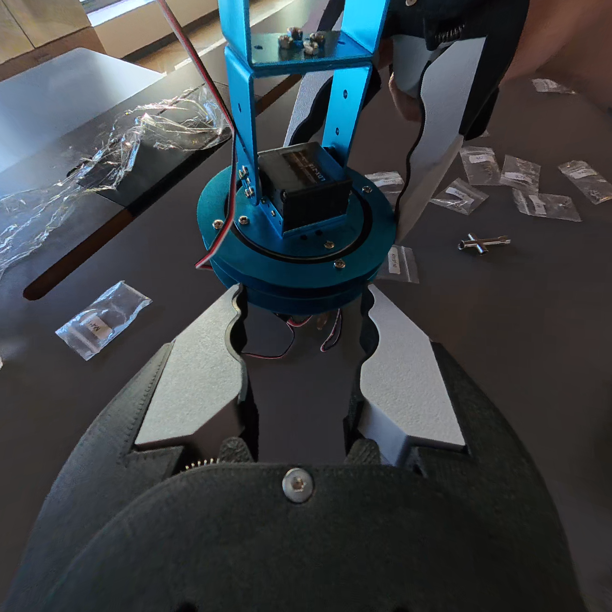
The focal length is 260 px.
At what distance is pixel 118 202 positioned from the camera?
0.266 metres

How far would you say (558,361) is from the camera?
200mm

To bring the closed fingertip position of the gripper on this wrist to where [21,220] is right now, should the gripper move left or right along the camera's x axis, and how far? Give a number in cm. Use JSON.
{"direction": "left", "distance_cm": 26.4}

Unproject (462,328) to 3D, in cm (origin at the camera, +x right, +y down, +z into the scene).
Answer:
(12.8, 1.9, 21.1)

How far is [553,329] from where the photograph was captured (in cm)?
21.2

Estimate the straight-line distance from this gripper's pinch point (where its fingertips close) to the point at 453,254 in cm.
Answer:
17.3

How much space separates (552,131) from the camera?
13.40 inches

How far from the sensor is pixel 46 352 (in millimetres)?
194

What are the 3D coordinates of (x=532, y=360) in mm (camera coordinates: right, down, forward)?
(176, 43, 199)

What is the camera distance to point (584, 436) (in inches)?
6.91

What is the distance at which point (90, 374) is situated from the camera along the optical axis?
0.615 ft

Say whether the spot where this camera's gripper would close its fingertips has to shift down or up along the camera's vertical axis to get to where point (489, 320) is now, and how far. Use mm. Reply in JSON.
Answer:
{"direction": "down", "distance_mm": 26}

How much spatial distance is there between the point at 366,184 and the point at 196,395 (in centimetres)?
16.5

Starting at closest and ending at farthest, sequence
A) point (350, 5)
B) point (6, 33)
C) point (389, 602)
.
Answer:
point (389, 602)
point (350, 5)
point (6, 33)

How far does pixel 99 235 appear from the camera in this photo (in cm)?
25.2

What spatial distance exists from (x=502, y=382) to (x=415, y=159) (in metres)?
0.170

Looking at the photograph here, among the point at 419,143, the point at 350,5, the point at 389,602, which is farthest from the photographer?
the point at 419,143

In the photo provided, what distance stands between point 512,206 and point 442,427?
316 millimetres

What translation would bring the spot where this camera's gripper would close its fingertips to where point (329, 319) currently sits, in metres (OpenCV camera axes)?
(0.020, 0.026, 0.059)

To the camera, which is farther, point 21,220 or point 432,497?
point 21,220

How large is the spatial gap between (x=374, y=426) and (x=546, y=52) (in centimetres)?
23.4

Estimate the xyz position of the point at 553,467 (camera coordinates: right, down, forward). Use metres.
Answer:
(0.161, 0.105, 0.167)

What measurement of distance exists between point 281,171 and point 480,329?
0.644 feet

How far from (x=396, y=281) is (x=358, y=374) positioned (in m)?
0.171

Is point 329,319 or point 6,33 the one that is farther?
point 6,33

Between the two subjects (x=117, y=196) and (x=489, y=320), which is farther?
(x=117, y=196)

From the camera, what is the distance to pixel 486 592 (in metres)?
0.038
